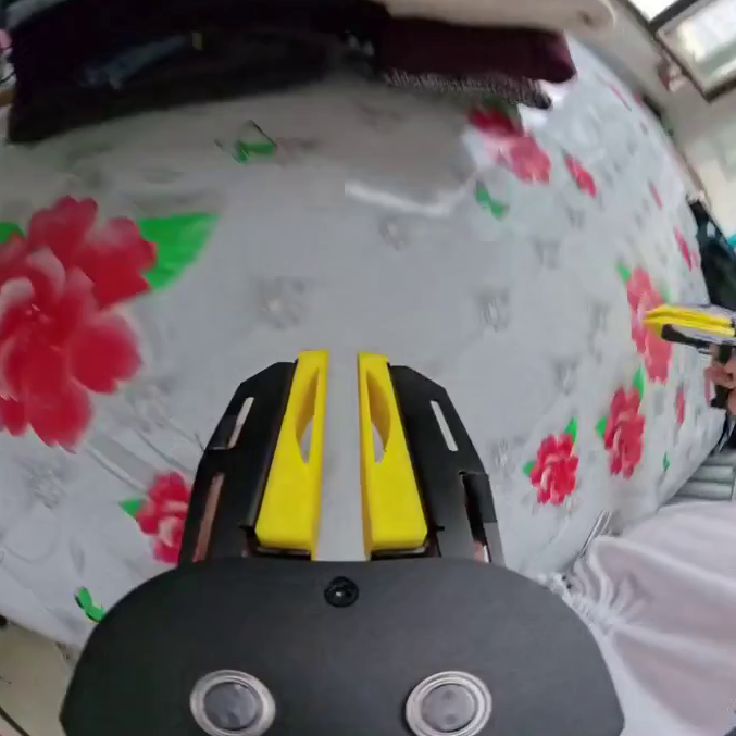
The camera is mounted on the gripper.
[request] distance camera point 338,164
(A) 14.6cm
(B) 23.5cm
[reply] (B)
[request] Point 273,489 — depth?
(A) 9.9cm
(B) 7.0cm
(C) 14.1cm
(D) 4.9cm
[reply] (B)
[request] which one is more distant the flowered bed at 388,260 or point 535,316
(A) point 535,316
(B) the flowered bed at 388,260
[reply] (A)
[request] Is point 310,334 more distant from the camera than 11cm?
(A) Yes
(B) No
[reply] (A)
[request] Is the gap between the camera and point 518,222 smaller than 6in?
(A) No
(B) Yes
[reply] (A)
